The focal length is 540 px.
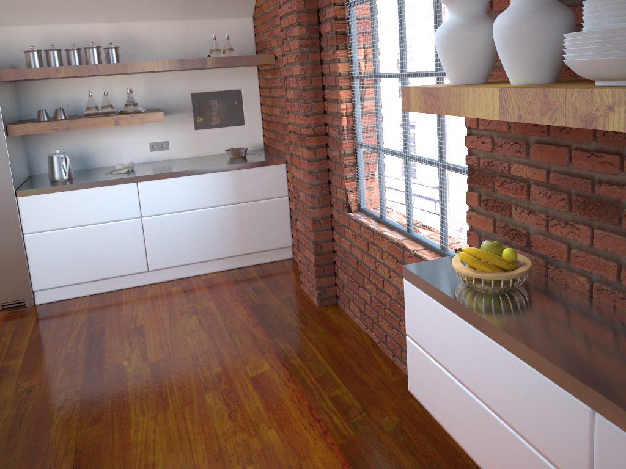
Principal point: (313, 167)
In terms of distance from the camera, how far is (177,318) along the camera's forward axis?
3568 mm

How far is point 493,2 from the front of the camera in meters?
1.76

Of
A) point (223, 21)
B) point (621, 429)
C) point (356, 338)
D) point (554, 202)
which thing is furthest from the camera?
point (223, 21)

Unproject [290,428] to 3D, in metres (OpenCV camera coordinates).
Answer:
(-0.10, 1.16, 2.38)

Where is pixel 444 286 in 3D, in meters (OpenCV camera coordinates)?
(0.41, 0.37, 1.66)

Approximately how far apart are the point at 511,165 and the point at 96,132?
376cm

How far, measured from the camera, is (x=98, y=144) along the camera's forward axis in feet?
15.1

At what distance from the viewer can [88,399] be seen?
271 cm

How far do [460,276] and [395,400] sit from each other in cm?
118

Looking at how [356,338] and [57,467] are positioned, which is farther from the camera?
[356,338]

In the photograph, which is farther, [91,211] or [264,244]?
[264,244]

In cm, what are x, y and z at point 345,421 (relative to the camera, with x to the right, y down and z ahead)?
(14, 114, 240)

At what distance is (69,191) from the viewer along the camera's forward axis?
154 inches

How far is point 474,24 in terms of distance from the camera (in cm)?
151

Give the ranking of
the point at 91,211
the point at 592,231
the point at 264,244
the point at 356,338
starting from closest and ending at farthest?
the point at 592,231 → the point at 356,338 → the point at 91,211 → the point at 264,244

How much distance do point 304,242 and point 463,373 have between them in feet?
7.21

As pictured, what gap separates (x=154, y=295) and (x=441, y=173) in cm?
256

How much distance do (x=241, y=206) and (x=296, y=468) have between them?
2.42 metres

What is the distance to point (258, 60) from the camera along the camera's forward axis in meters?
4.27

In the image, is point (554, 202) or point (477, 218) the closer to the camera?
point (554, 202)

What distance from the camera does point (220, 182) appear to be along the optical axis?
426cm

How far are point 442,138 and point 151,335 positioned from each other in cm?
221

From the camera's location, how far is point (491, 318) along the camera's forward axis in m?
1.43
